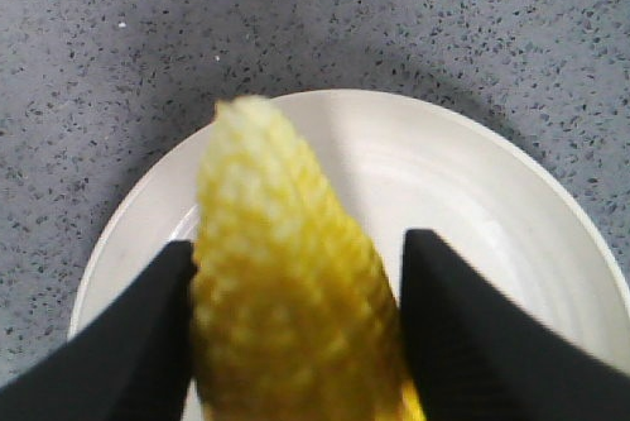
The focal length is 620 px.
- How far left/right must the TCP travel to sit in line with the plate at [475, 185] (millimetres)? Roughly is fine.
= right: 66
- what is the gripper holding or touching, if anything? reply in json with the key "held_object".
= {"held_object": "yellow corn cob"}
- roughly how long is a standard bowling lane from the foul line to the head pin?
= it's about 60 feet, or a little over 18 metres.
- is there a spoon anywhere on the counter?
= no, there isn't
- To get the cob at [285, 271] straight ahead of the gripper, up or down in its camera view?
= up
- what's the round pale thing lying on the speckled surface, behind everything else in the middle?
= it's a white plate.
